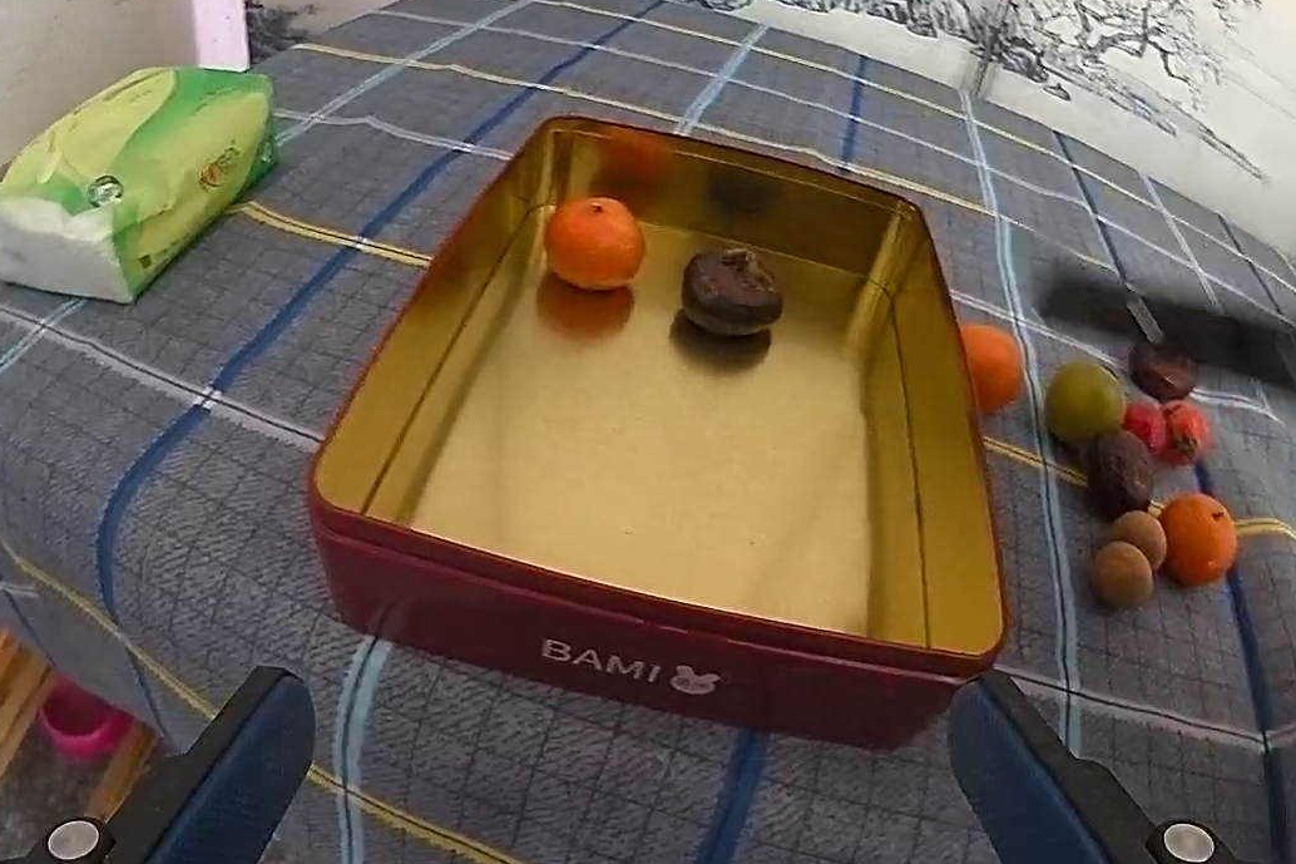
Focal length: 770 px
**Question:** So that the arms' paths don't cross, which object should the left-hand arm in the image handle, the dark brown fruit seen at column 732, row 291 or the green tissue pack?
**Answer:** the green tissue pack

**Question:** A bar sliding in from the right side of the image would reach which one last, the orange tangerine seen at column 592, row 243 or the green tissue pack?
**Answer:** the green tissue pack

**Question:** Which would you need a bigger bag to carry, the green tissue pack or the dark brown fruit seen at column 732, row 291?
**Answer:** the green tissue pack

**Question:** If you could just squeeze the green tissue pack through an opening, would the dark brown fruit seen at column 732, row 291 make it through that same opening?
**Answer:** yes

